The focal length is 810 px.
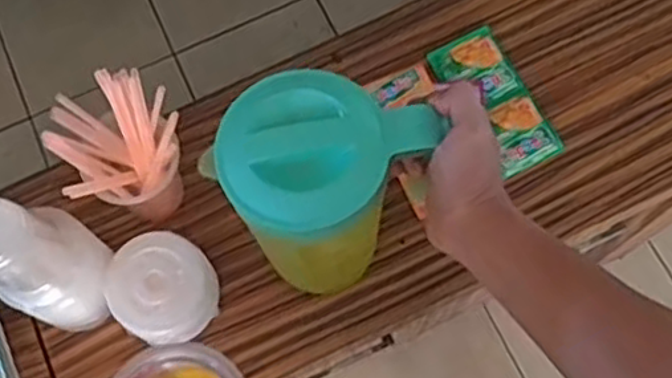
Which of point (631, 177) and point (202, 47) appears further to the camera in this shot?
point (202, 47)

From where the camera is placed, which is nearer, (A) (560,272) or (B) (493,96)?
(A) (560,272)

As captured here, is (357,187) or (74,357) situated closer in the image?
(357,187)

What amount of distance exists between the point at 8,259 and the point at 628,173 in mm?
605

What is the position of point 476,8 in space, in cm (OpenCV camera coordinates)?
(14.7, -19.1, 86.4)

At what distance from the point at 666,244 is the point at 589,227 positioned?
1.786 ft

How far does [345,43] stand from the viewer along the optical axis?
2.772 feet

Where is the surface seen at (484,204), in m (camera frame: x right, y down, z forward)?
(0.098, 0.010, 0.548)

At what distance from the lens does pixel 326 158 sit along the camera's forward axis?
1.814 ft

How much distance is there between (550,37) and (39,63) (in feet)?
3.373

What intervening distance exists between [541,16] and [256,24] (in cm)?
76.6

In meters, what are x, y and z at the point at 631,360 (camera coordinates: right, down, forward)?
(0.165, 0.096, 0.469)

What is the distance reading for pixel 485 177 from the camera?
21.43 inches

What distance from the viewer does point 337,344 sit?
803mm

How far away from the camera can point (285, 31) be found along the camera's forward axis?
59.12 inches

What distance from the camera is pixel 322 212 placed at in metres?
0.557

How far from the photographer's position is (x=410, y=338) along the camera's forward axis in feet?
4.198

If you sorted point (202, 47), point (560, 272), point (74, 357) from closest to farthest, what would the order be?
point (560, 272) < point (74, 357) < point (202, 47)

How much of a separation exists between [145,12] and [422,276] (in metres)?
0.972

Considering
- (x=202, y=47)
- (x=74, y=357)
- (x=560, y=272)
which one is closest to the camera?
(x=560, y=272)

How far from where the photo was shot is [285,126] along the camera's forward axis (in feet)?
1.810

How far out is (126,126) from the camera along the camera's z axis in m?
0.704

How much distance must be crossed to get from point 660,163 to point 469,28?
236 millimetres
